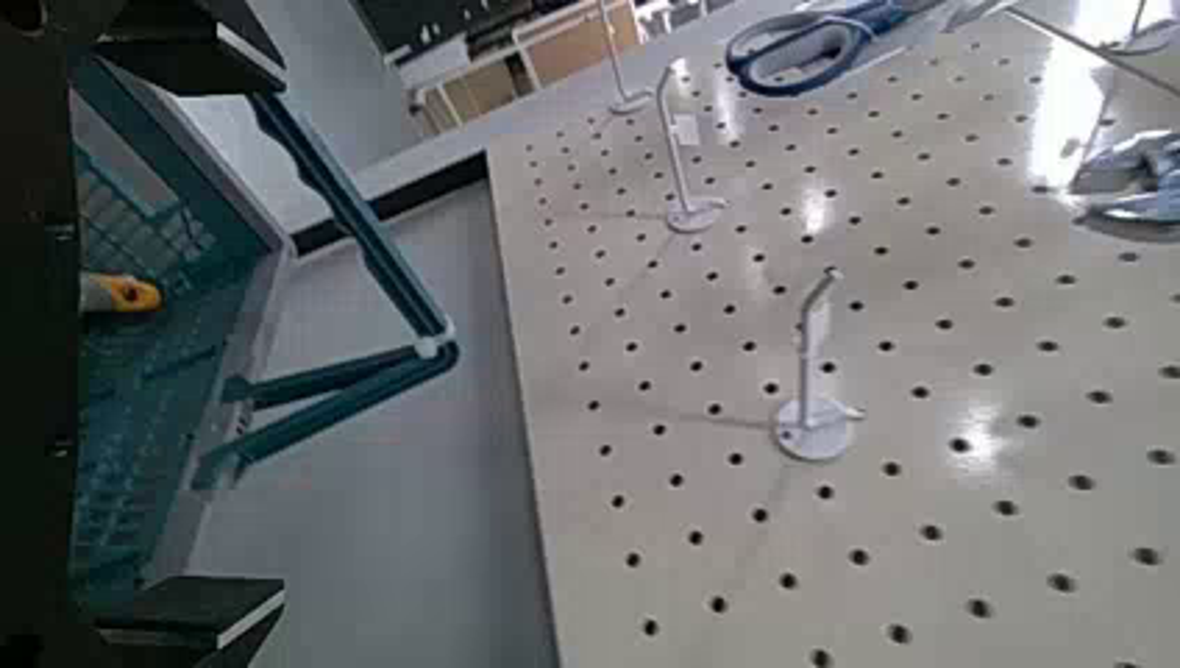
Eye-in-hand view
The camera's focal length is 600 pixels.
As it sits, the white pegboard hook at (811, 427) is 11.8 centimetres tall.
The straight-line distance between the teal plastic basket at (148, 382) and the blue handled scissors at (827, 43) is 39.7 centimetres.
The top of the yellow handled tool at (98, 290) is 15.9 centimetres above the table.
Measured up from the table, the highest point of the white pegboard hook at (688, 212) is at 4.0 centimetres.
